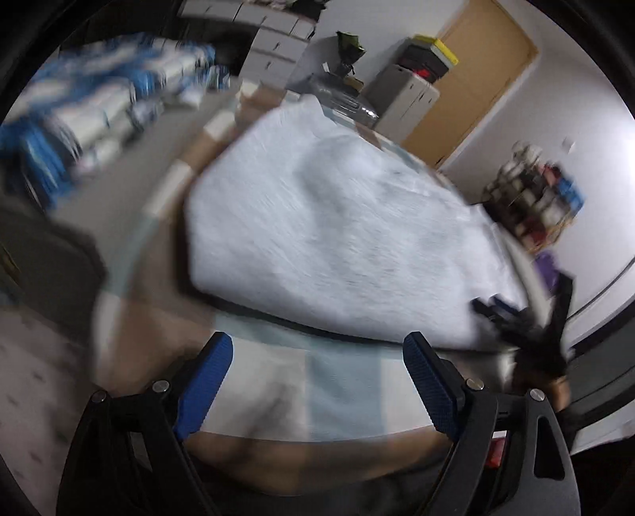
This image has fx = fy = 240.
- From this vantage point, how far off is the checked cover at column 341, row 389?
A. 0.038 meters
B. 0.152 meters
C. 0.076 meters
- B. 0.152 meters
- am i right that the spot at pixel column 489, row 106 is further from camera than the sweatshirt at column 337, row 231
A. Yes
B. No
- A. Yes
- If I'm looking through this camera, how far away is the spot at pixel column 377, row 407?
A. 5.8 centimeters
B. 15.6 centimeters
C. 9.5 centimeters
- B. 15.6 centimeters
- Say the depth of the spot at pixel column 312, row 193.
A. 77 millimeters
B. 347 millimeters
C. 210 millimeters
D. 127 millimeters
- C. 210 millimeters
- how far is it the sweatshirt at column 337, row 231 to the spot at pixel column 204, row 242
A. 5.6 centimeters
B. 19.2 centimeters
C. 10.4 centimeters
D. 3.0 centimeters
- C. 10.4 centimeters
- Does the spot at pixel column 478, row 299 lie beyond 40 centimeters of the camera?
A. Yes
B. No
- B. No
